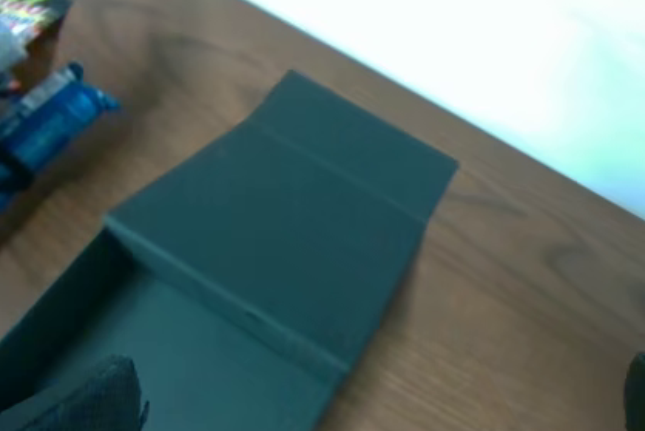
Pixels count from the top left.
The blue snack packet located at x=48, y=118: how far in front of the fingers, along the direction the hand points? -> In the pointing direction, the distance still to close between the jaws and the blue snack packet located at x=48, y=118 is 33.3 cm.
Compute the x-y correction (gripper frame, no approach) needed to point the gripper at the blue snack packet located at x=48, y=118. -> The sideways and vertical offset from the gripper's axis to the blue snack packet located at x=48, y=118 is 27.4 cm left and 3.1 cm down.
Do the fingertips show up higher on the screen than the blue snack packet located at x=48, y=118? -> No.
